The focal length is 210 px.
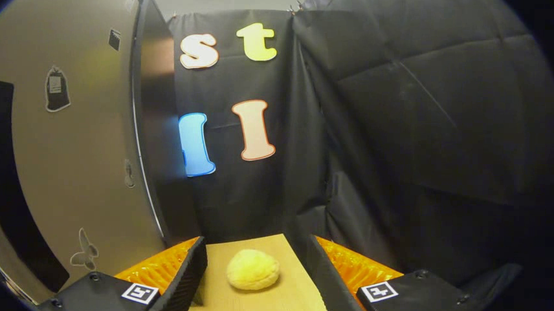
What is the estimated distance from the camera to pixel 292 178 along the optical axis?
100.5cm

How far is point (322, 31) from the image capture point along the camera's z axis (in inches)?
27.48

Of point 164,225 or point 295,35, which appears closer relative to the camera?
point 164,225

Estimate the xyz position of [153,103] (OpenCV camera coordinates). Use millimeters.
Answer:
(-257, -127, 366)

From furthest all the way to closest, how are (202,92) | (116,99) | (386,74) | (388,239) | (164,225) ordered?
(202,92)
(388,239)
(386,74)
(164,225)
(116,99)

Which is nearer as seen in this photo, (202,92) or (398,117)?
(398,117)

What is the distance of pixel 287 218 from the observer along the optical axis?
1.040m

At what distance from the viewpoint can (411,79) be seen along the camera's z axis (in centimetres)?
39.0

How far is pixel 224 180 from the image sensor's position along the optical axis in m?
0.916

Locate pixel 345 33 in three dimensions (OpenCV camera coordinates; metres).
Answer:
(0.249, -0.466, 0.563)

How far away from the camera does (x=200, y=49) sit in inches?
31.84

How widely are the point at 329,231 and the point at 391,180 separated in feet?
1.701

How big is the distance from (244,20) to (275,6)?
25.3 cm

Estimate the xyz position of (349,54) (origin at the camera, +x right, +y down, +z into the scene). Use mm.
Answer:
(252, -381, 589)

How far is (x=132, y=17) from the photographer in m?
0.241

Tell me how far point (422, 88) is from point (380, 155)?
0.292 metres

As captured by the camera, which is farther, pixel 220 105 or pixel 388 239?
pixel 220 105

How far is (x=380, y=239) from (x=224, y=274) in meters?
0.610

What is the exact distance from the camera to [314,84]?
0.908 m

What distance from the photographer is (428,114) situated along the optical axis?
0.374 meters

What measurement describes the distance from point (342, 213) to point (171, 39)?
41.03 inches

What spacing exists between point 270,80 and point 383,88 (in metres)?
0.582

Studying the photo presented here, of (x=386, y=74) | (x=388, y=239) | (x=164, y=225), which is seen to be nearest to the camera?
(x=164, y=225)
